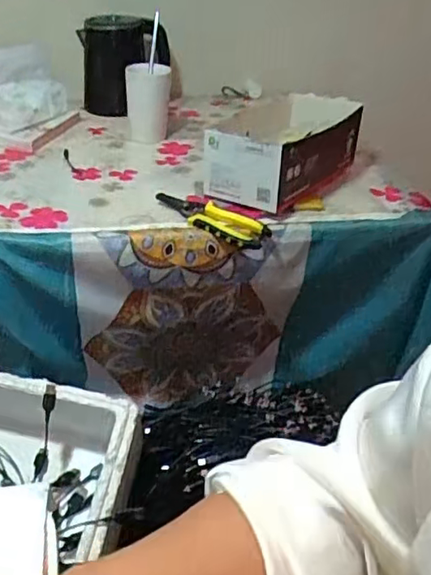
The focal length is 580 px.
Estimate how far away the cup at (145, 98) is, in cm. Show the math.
Edge pixels: (147, 62), (147, 144)
Real size ≈ 14.2 cm
Apparent size = 144 − 62 = 82 px
Distance = focal length × real size / apparent size = 580 × 14.2 / 82 = 100.4 cm
